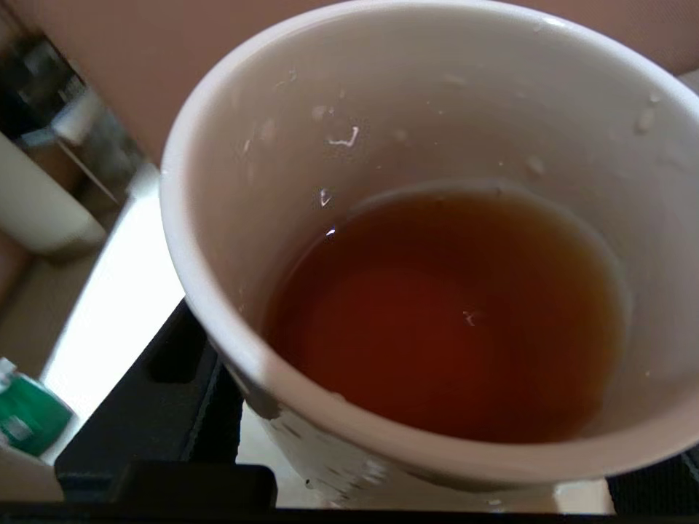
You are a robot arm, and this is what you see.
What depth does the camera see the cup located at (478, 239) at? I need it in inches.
4.8
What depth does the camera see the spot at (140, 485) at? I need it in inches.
2.4
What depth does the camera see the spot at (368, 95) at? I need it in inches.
4.1
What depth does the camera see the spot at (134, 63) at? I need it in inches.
13.4
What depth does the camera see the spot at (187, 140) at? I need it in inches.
2.8
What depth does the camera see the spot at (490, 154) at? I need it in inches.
4.4
